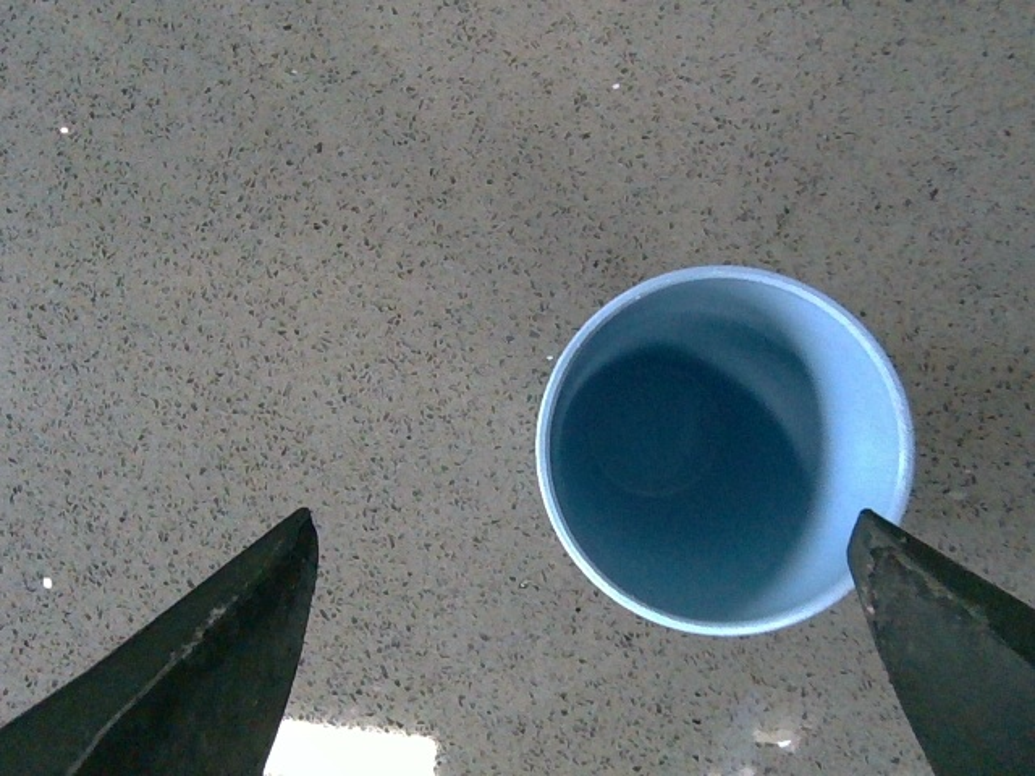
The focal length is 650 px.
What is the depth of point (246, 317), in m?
0.25
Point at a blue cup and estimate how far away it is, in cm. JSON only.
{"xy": [723, 416], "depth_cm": 23.5}
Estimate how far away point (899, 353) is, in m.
0.24
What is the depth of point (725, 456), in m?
0.23
